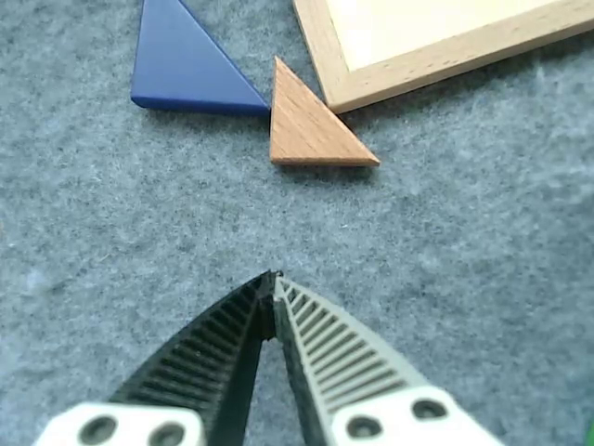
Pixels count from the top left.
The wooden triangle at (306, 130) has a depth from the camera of 13.0 cm.
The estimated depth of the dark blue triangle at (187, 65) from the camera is 13.7 cm.
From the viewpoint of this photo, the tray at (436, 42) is 12.8 cm away.
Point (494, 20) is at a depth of 13.2 cm.
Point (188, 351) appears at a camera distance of 9.5 cm.
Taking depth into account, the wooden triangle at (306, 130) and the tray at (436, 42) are 4.7 cm apart.
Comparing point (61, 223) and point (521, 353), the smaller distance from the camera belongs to point (521, 353).
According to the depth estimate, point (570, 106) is 12.9 cm from the camera.
